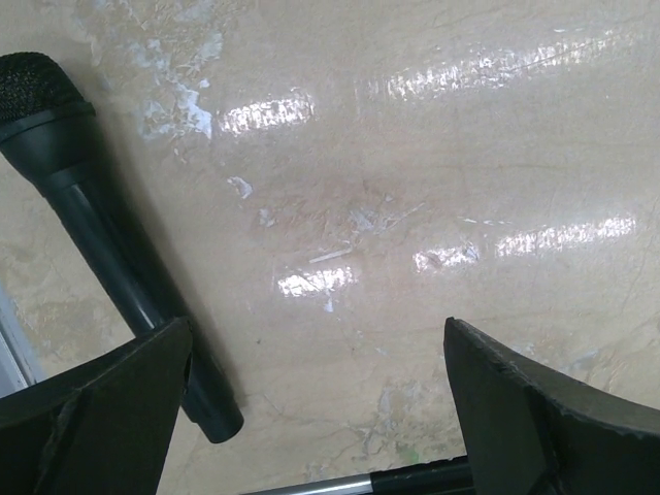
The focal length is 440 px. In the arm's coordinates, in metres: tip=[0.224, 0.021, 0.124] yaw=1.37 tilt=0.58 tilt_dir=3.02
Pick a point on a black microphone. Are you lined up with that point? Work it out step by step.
Black microphone: pixel (36, 113)
Spot straight below the gripper: (335, 241)
Gap right in the image ≈ -0.136 m
Gap up in the image ≈ 0.069 m
Image right, in the arm's axes = (cos(yaw), sin(yaw)) = (cos(1.37), sin(1.37)) = (0.199, 0.980)
Image up, in the arm's axes = (-sin(yaw), cos(yaw)) = (-0.980, 0.199)
Move = gap right × image right + gap up × image up = -0.136 × (0.199, 0.980) + 0.069 × (-0.980, 0.199) = (-0.095, -0.120) m
Goal = tip + move = (0.224, 0.021) + (-0.095, -0.120) = (0.129, -0.099) m
Distance to move = √((-0.095)² + (-0.120)²) = 0.153 m
Lined up (within 0.02 m)? 0.153 ≥ 0.02, so no
